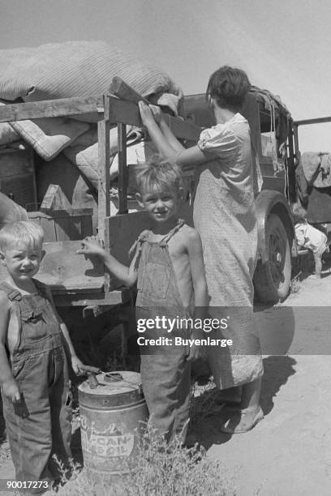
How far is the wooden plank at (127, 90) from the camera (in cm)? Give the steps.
Opposite edges: (114, 76), (148, 104)
Physical size ≈ 22.5 cm
Size in pixels = sqrt((148 - 114)^2 + (104 - 76)^2) = 44 px
Focal length ≈ 560 px
Depth = focal length * physical size / size in pixels = 560 * 22.5 / 44 = 286.4 cm
